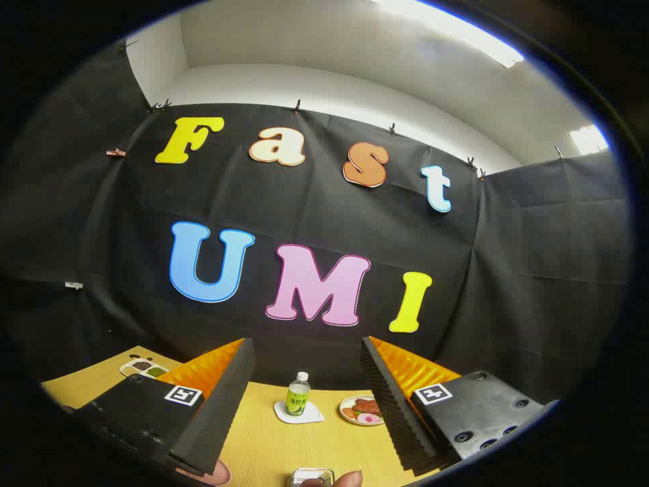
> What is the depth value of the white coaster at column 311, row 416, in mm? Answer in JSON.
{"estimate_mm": 466}
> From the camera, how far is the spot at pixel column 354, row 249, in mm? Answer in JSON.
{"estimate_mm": 815}
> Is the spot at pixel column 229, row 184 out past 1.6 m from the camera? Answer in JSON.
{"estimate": false}
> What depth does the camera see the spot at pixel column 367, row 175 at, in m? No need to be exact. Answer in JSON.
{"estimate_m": 0.86}
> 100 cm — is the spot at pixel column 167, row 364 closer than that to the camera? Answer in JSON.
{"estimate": true}
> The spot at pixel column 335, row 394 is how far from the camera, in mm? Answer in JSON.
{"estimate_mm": 649}
